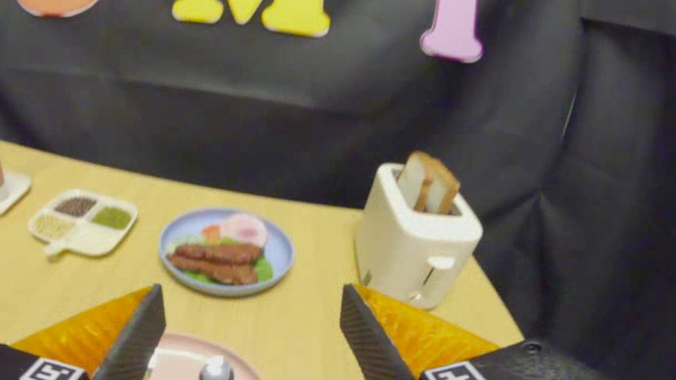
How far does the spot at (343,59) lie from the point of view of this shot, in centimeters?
71.5 centimeters.
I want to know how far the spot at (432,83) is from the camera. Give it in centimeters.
77.6 centimeters or so.
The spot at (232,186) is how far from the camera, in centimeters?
Estimated at 80.5 centimeters.
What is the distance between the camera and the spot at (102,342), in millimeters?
About 86 millimeters from the camera.
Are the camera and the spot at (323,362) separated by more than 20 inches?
no
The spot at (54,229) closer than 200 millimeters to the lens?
no
